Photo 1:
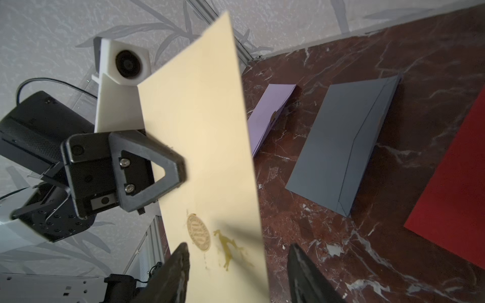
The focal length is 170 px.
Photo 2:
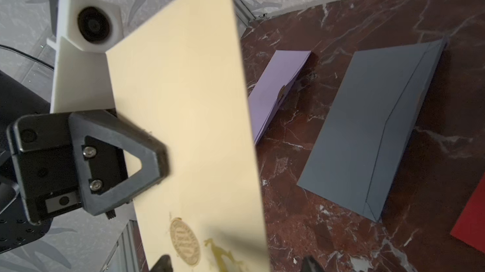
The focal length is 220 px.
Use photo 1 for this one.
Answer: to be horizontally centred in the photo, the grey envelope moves left.
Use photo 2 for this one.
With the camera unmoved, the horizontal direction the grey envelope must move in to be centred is left.
